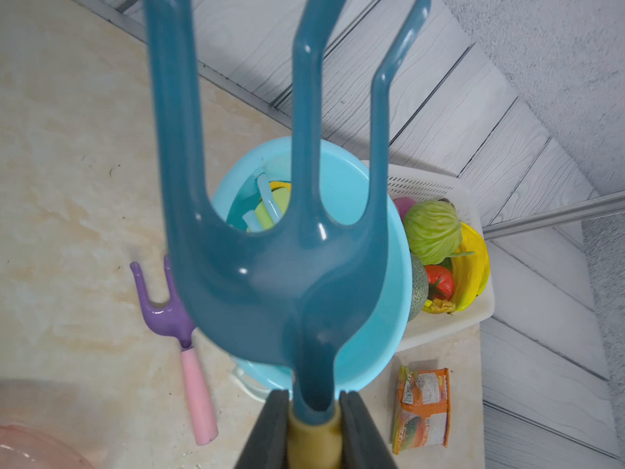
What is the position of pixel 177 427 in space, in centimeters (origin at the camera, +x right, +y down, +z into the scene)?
(-15.6, 20.8, 28.7)

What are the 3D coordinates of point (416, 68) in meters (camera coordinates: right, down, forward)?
(0.152, -0.227, 0.400)

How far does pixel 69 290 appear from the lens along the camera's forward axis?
0.261m

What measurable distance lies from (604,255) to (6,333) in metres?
0.996

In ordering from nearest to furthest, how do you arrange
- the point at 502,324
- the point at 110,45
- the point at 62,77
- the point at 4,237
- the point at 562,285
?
the point at 4,237 < the point at 62,77 < the point at 110,45 < the point at 562,285 < the point at 502,324

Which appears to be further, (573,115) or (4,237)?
(573,115)

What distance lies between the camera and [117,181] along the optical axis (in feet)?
1.000

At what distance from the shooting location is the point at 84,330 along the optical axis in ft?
0.855

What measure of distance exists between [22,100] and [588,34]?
0.654m

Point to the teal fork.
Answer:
(275, 284)

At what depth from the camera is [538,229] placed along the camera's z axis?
0.665 m

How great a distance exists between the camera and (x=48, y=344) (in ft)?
0.799

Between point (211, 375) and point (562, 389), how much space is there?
2.413 ft

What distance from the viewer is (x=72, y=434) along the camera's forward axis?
23.9cm

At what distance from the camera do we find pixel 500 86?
1.378 feet

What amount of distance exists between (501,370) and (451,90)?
633 mm

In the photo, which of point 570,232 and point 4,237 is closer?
point 4,237

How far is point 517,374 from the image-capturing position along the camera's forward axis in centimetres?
63.5
